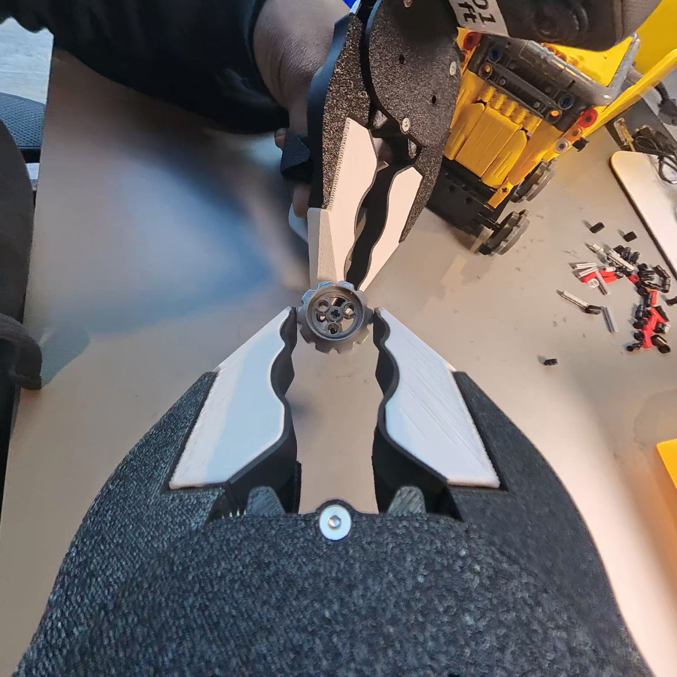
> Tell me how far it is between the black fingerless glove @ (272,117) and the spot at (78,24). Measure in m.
roughly 0.138 m
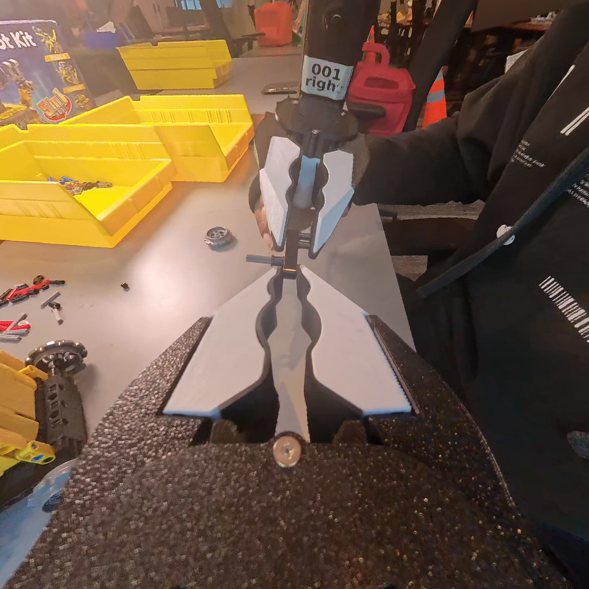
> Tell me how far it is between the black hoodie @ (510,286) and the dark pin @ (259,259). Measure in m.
roughly 0.167 m
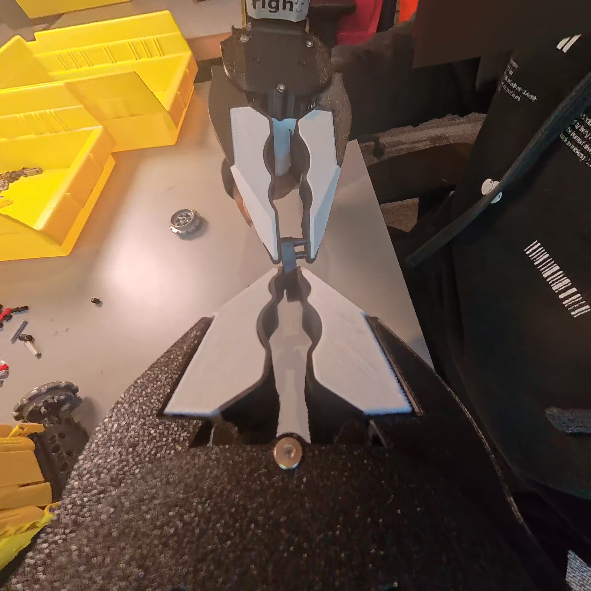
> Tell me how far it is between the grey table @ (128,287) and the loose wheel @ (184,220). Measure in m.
roughly 0.103 m
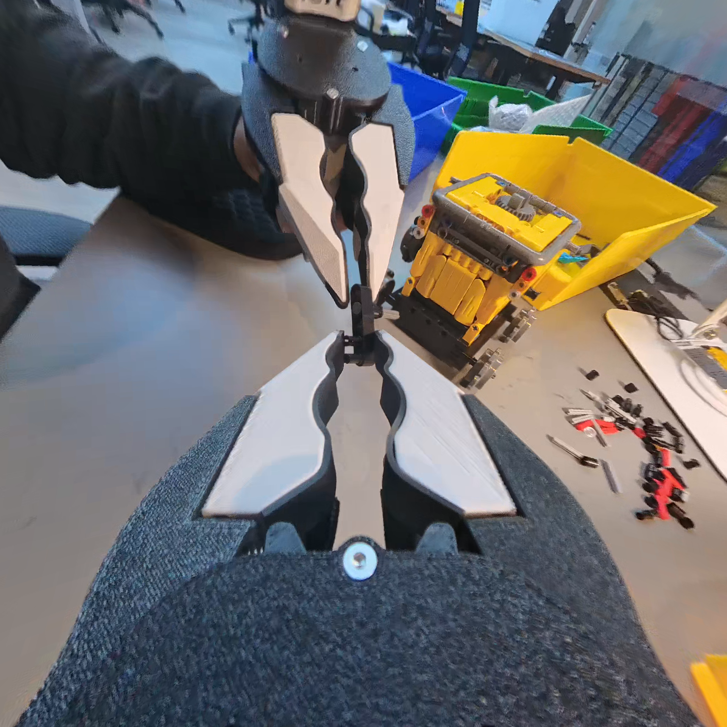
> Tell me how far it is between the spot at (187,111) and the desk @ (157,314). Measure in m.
roughly 0.153 m
